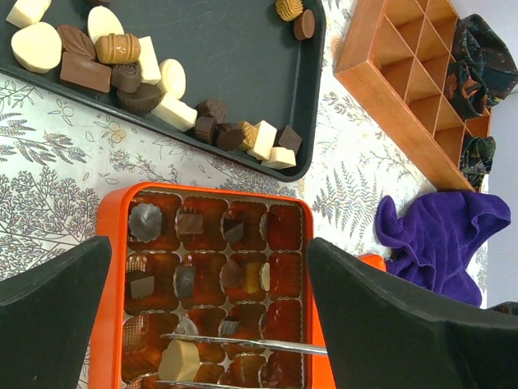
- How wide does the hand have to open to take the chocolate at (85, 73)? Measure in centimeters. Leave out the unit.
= 2.0
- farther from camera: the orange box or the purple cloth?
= purple cloth
